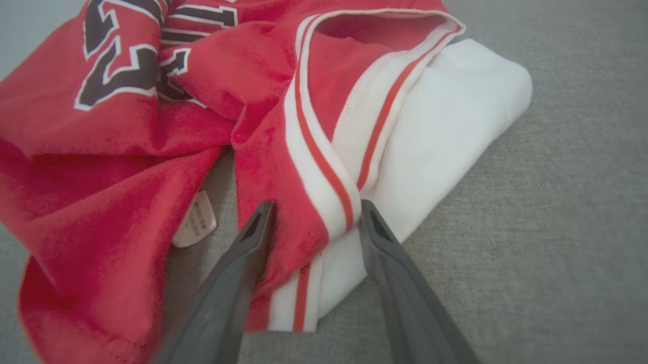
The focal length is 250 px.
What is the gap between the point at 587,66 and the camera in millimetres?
154

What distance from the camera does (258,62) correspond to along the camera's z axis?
0.497ft

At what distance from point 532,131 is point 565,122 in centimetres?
2.4

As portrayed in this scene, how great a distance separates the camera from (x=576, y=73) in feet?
0.495

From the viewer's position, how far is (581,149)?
0.116 meters

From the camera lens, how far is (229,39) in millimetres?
152

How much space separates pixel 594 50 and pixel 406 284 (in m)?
0.227

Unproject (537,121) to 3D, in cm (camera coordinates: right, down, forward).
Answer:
(11.6, -3.3, 12.9)

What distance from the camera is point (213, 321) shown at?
0.060 meters

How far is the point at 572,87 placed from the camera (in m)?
0.145

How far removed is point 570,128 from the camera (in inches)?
4.92

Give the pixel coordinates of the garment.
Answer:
(152, 127)

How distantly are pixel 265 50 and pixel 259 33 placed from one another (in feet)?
0.060

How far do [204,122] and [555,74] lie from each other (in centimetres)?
22.3

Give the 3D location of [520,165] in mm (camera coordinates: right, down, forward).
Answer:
(88, -7, 108)
